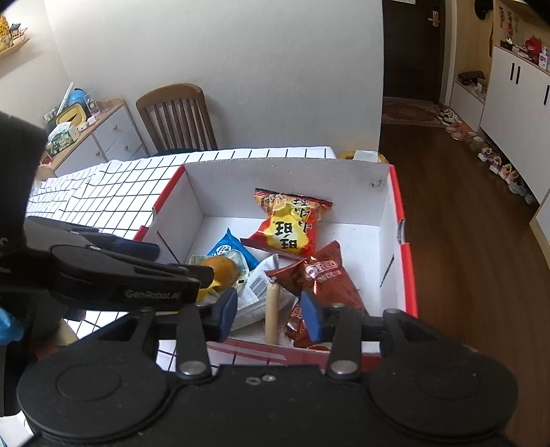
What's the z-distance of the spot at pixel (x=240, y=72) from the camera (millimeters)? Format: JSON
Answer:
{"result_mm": 976}
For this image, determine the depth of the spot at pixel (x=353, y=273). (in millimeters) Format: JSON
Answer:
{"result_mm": 309}
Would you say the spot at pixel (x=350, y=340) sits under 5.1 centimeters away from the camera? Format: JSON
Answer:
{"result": false}
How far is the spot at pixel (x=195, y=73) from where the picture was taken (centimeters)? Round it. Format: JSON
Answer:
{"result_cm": 99}
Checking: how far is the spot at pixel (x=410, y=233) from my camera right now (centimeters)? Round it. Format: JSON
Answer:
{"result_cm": 123}
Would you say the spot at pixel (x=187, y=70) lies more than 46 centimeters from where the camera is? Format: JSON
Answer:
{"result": true}
